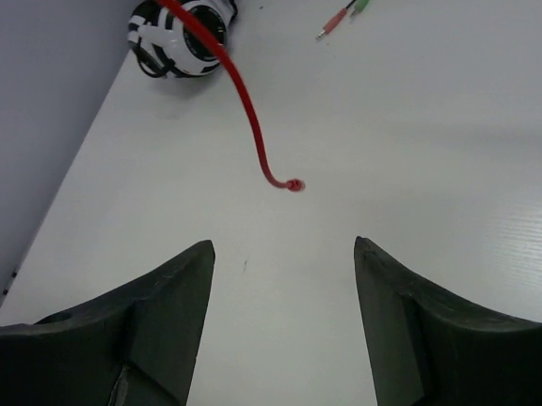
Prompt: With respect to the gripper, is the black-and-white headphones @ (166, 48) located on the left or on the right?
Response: Hmm, left.

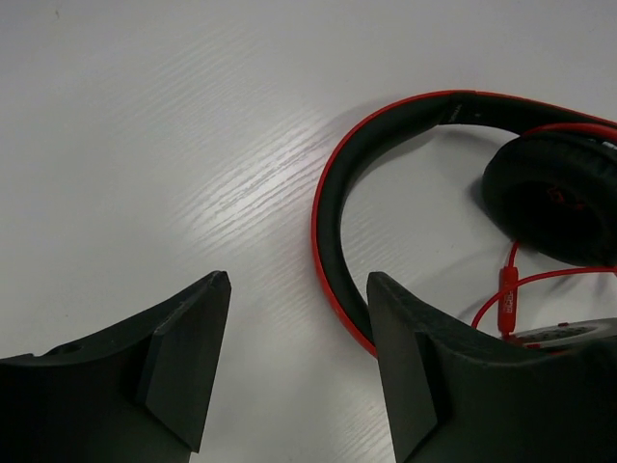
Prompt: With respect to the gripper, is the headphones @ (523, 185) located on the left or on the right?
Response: Hmm, right.

